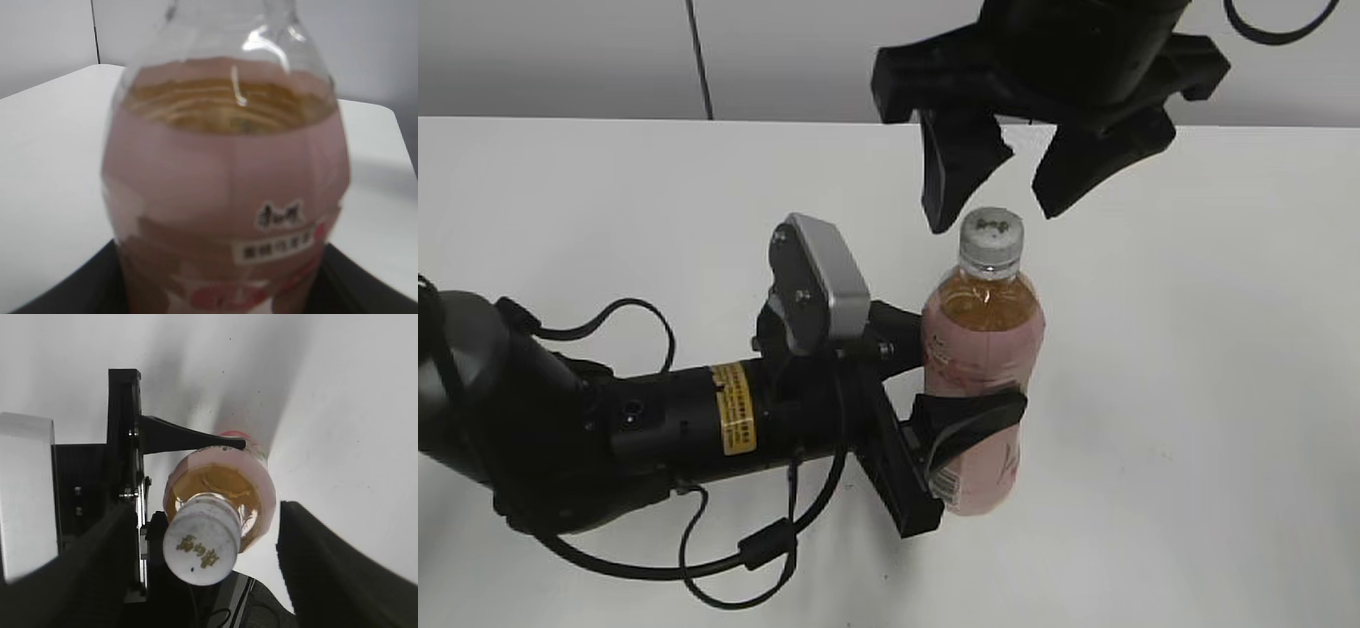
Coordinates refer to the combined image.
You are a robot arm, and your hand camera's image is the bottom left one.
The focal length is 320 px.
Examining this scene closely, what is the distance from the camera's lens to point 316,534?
0.302 feet

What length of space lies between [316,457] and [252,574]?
14.6 cm

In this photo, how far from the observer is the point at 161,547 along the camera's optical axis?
0.204 metres

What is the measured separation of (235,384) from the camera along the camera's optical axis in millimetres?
325

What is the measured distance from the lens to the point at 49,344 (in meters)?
0.346

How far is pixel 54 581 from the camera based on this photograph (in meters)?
0.072

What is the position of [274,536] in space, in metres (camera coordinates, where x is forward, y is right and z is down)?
(0.344, 0.068, 0.083)

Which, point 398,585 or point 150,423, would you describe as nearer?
point 398,585

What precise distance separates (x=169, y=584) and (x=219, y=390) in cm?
31.4

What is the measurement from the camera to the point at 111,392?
0.679 feet

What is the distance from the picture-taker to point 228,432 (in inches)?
12.99

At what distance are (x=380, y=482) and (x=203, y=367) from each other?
0.210m

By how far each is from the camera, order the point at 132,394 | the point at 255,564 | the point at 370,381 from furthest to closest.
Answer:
the point at 255,564 > the point at 370,381 > the point at 132,394

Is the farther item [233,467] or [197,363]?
[197,363]

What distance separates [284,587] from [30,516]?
0.292 meters

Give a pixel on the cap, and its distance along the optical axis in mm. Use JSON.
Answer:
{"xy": [201, 539], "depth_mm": 117}

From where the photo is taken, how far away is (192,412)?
33.6 cm

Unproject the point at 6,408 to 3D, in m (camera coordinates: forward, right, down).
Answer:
(0.364, -0.230, -0.056)
